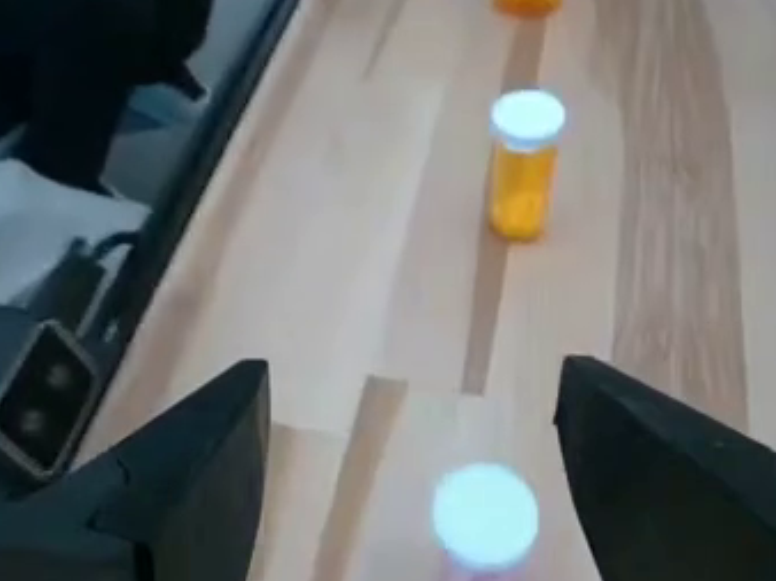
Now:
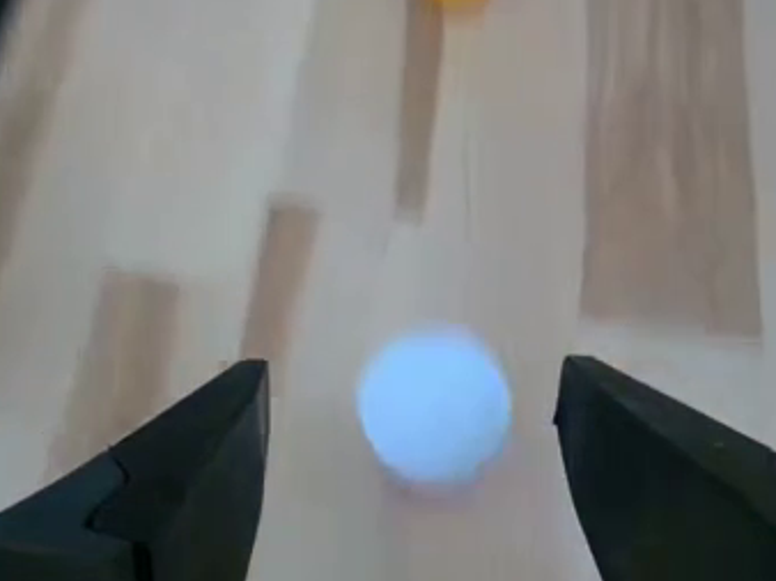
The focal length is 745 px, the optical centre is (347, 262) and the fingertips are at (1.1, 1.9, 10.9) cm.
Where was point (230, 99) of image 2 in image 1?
[342, 298]
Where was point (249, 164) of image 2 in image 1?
[352, 347]
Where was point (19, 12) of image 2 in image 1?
[194, 222]
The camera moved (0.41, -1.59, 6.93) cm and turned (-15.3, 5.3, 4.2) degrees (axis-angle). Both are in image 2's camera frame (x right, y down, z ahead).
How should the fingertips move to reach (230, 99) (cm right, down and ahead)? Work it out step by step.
In image 1: (342, 298)
Lens distortion: small
Without the rotation = (342, 298) rotated by (15.3, -5.3, -4.2) degrees = (267, 99)
Parallax in x = 267 - 230 = 37 px
Pixels from centre = 267 - 347 = -80 px
Depth = (focal length * move right - pixels from centre * move ahead) / parallax = (745 * 0.41 - (-80) * 6.93) / 37 = (305.45 - (-554.4)) / 37 = 859.85 / 37 = 23.2 cm
Right of the camera = (x - centre x) * depth / focal length = (230 - 347) * 23.2 / 745 = -3.6 cm
Down from the camera = (y - centre y) * depth / focal length = (99 - 262) * 23.2 / 745 = -5.1 cm
Offset = (right, down, depth) - fingertips = (-3.6, -5.1, 23.2) - (1.1, 1.9, 10.9) = (-4.7, -7.0, 12.3) cm
If I closed now, would that point be between the fingertips? no
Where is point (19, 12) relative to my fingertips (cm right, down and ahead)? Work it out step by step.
In image 1: (194, 222)
Lens distortion: small
Without the rotation = (194, 222) rotated by (15.3, -5.3, -4.2) degrees = (100, 26)
Parallax in x = 100 - 19 = 81 px
Pixels from centre = 100 - 347 = -247 px
Depth = (focal length * move right - pixels from centre * move ahead) / parallax = (745 * 0.41 - (-247) * 6.93) / 81 = (305.45 - (-1711.71)) / 81 = 2017.16 / 81 = 24.9 cm
Right of the camera = (x - centre x) * depth / focal length = (19 - 347) * 24.9 / 745 = -11.0 cm
Down from the camera = (y - centre y) * depth / focal length = (12 - 262) * 24.9 / 745 = -8.4 cm
Offset = (right, down, depth) - fingertips = (-11.0, -8.4, 24.9) - (1.1, 1.9, 10.9) = (-12.1, -10.3, 14.0) cm
If I closed now, would that point be between the fingertips? no
